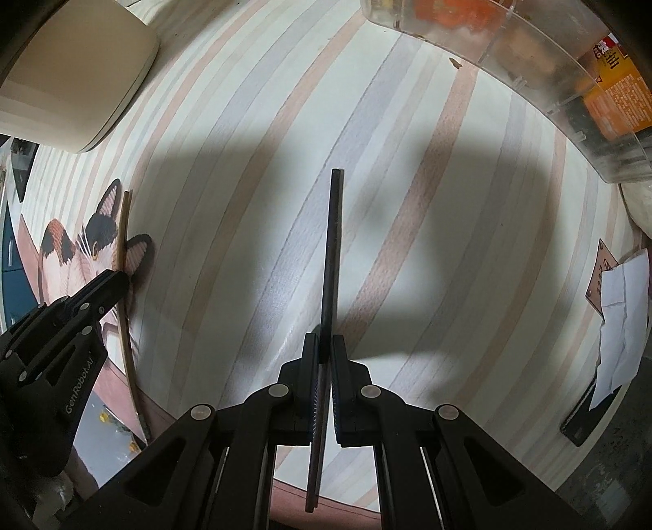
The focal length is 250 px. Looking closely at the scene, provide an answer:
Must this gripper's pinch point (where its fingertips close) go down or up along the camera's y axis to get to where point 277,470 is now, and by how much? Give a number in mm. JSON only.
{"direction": "down", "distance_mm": 102}

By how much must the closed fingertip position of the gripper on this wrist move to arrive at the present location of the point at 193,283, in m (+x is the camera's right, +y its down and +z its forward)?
(-0.078, -0.032, 0.004)

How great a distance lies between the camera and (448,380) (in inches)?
4.73

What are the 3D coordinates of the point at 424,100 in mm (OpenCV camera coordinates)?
(55, -98, 107)

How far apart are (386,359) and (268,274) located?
2.96 inches

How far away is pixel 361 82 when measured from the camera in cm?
11.0

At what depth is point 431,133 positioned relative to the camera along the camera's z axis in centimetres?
10.9

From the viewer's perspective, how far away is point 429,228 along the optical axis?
4.53 inches

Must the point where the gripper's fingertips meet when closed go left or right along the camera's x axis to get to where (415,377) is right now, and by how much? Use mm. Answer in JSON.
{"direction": "right", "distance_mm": 48}

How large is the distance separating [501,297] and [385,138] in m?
0.105

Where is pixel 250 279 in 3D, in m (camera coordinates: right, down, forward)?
(-0.039, 0.002, 0.128)

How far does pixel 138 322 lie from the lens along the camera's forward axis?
0.143 meters

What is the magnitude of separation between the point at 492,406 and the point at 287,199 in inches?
6.85

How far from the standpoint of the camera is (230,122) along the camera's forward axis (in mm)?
121

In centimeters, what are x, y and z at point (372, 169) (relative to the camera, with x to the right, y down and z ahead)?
(2.4, -5.3, 11.5)

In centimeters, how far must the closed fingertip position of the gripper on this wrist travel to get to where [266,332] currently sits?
3.3

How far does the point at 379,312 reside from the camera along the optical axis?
0.399ft

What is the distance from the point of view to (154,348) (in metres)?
0.143

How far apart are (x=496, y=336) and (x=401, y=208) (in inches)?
3.52

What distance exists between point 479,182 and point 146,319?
224 mm

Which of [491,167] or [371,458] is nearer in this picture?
[491,167]

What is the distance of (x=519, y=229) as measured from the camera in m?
0.108

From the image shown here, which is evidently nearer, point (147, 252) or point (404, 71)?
point (404, 71)

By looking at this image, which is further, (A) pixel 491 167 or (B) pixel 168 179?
(B) pixel 168 179

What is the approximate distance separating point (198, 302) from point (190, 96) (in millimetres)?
142
